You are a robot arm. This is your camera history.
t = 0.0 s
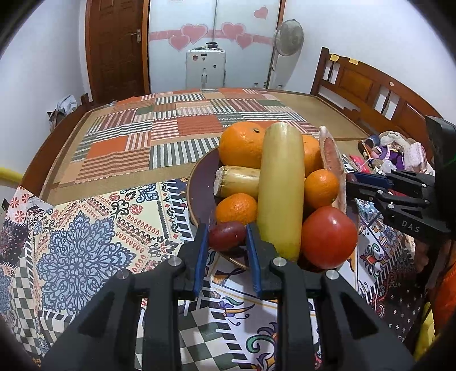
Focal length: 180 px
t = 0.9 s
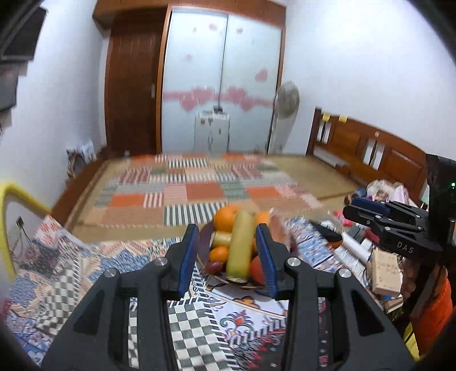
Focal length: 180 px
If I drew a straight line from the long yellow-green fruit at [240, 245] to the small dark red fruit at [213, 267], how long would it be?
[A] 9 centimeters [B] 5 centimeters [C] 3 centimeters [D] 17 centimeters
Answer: B
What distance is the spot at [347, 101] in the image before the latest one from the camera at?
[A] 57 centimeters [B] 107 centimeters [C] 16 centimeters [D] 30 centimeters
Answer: B
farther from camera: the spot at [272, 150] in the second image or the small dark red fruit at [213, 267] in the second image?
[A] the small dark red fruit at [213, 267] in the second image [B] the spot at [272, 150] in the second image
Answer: B
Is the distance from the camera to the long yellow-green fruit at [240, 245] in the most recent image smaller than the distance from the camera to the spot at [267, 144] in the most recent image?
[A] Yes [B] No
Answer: A
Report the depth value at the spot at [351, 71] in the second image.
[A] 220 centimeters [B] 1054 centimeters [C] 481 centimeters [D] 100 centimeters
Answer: D
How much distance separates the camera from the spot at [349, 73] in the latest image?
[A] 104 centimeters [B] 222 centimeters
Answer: A
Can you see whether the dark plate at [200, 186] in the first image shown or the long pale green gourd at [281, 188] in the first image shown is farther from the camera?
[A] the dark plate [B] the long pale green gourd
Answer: A
